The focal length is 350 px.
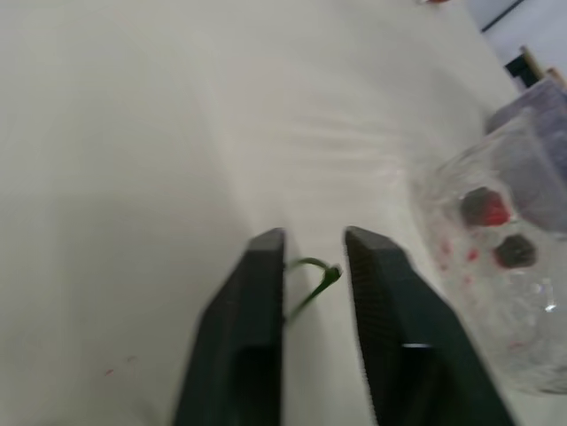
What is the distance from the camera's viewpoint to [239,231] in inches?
5.17

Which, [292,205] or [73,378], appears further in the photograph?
[292,205]

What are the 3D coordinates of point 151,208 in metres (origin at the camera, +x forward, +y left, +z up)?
(0.115, 0.044, 0.002)

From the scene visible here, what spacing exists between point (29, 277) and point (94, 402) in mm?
35

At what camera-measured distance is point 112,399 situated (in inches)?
3.37

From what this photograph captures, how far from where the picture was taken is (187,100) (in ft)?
0.48

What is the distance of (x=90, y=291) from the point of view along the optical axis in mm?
94

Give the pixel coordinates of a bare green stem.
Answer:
(330, 274)

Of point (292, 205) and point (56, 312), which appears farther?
point (292, 205)

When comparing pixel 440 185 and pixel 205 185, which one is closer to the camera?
pixel 205 185

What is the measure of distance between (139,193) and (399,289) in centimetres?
8.7

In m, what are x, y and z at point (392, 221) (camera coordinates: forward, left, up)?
(0.203, -0.063, -0.005)

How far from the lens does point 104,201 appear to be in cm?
10.7

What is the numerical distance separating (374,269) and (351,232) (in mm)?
21

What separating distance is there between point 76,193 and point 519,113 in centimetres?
42.8

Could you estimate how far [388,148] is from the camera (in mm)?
236

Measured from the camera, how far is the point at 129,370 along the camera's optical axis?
0.09 meters

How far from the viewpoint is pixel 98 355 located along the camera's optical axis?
3.48 inches
